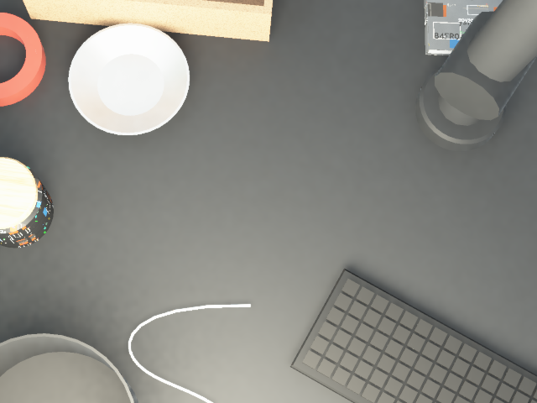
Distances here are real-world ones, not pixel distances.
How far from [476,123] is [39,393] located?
0.60 metres

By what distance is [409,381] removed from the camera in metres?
1.08

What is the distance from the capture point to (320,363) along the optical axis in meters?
1.08

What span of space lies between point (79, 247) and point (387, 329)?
0.37 meters

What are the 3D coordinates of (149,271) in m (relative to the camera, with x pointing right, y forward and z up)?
(-0.139, 1.117, -0.082)

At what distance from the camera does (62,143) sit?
1.16 meters

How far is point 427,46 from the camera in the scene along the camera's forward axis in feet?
3.91

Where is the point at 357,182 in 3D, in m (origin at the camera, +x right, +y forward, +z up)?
(0.107, 1.156, 0.023)

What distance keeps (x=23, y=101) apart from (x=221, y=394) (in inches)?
16.92

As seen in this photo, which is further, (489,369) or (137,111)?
(137,111)

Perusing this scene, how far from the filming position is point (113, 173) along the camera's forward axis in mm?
1147

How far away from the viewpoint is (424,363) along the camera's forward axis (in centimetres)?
108.4

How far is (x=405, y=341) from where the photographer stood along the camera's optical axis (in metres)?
1.09

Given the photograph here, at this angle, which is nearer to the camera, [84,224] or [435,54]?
[84,224]

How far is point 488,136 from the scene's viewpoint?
1145 mm

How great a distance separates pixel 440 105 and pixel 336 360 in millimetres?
329
